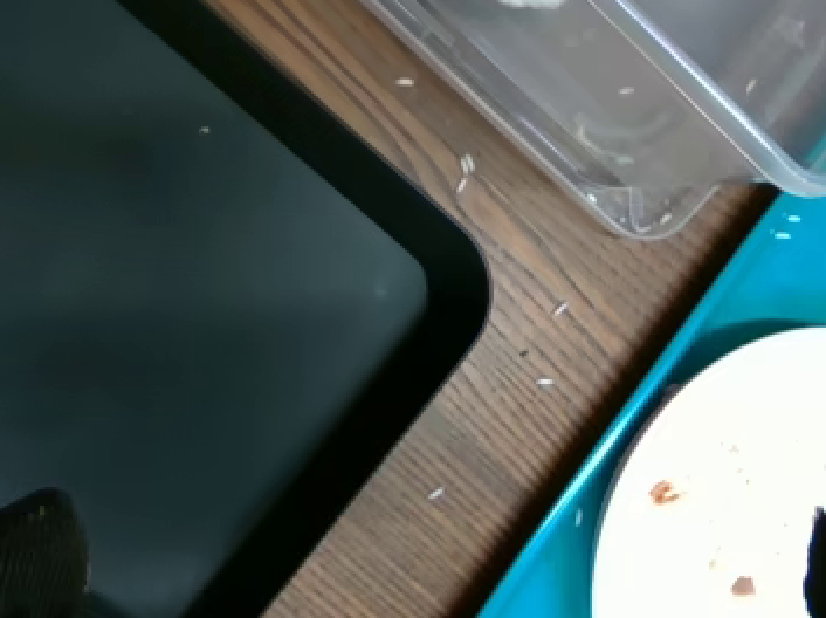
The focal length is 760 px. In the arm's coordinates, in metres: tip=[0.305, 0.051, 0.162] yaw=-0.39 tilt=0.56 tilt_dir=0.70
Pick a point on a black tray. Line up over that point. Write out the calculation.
Black tray: pixel (80, 277)
Spot straight below the gripper: (307, 377)
Offset right in the image ≈ -0.071 m
Offset up in the image ≈ 0.033 m
Image right, in the arm's axes = (cos(yaw), sin(yaw)) = (cos(-0.39), sin(-0.39)) = (0.925, -0.380)
Image up, in the arm's axes = (-sin(yaw), cos(yaw)) = (0.380, 0.925)
Move = offset right * image right + offset up * image up = -0.071 * (0.925, -0.380) + 0.033 * (0.380, 0.925) = (-0.053, 0.058) m
Goal = tip + move = (0.305, 0.051) + (-0.053, 0.058) = (0.252, 0.109) m
Distance to move = sqrt((-0.053)^2 + 0.058^2) = 0.079 m
Lined up before moving (within 0.02 m)? 0.079 >= 0.02, so no
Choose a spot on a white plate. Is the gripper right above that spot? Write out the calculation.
White plate: pixel (824, 422)
Spot straight below the gripper: (307, 377)
Offset right in the image ≈ 0.202 m
Offset up in the image ≈ -0.022 m
Image right, in the arm's axes = (cos(yaw), sin(yaw)) = (cos(-0.39), sin(-0.39)) = (0.925, -0.380)
Image up, in the arm's axes = (-sin(yaw), cos(yaw)) = (0.380, 0.925)
Move = offset right * image right + offset up * image up = 0.202 * (0.925, -0.380) + (-0.022) * (0.380, 0.925) = (0.178, -0.097) m
Goal = tip + move = (0.305, 0.051) + (0.178, -0.097) = (0.483, -0.046) m
Distance to move = sqrt(0.178^2 + (-0.097)^2) = 0.203 m
Lined up (within 0.02 m)? 0.203 >= 0.02, so no
